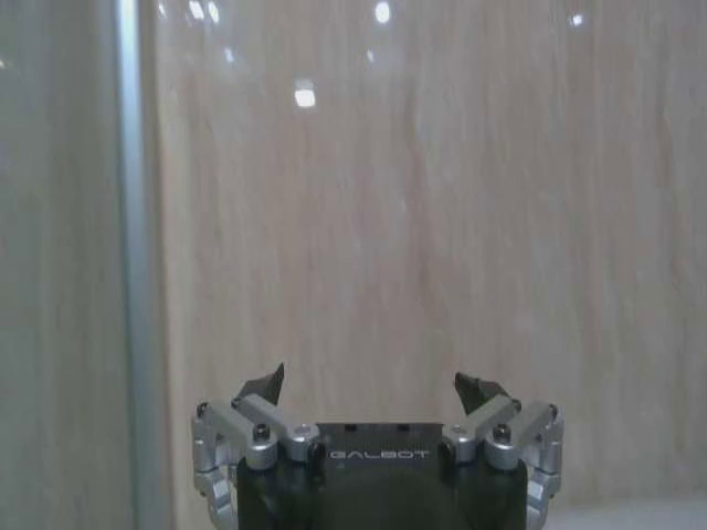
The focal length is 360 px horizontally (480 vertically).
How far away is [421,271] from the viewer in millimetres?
508

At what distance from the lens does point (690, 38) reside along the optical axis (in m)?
0.572

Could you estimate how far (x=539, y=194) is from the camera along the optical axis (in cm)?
53.3

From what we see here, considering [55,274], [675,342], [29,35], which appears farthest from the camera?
[675,342]

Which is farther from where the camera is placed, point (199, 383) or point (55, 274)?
point (199, 383)

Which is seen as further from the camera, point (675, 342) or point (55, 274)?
point (675, 342)

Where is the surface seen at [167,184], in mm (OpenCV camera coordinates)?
(-253, -86, 481)

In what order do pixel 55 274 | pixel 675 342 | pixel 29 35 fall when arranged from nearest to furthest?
1. pixel 55 274
2. pixel 29 35
3. pixel 675 342

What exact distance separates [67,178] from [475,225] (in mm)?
516

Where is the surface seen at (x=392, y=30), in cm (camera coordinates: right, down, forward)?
(5.4, -26.6, 53.0)

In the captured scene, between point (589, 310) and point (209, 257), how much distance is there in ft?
1.783

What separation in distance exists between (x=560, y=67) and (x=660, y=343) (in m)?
0.344

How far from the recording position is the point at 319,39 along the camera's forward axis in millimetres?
518

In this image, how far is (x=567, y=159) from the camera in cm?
54.0

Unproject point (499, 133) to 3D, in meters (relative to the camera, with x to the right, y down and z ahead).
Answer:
(0.214, -0.154, 0.534)

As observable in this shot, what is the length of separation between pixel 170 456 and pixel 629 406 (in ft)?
2.079

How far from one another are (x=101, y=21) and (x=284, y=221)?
293 millimetres

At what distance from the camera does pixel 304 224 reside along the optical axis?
1.628 feet

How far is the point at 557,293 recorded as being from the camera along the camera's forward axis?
524 mm

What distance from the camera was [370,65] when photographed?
523 mm

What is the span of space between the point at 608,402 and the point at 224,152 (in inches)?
23.84

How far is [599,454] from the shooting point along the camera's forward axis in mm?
508
